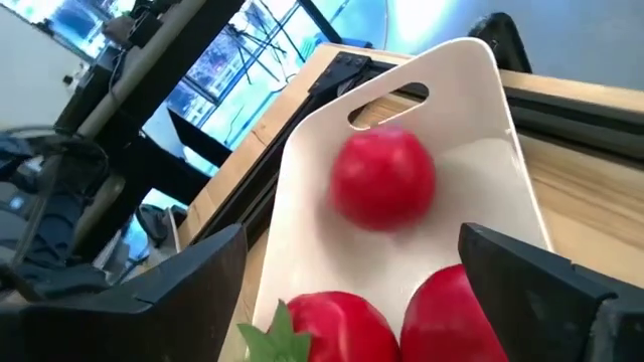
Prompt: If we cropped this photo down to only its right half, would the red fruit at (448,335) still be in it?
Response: Yes

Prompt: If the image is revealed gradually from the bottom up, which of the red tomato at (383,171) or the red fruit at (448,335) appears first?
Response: The red fruit

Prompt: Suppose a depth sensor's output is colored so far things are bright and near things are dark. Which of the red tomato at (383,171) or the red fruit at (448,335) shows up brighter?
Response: The red tomato

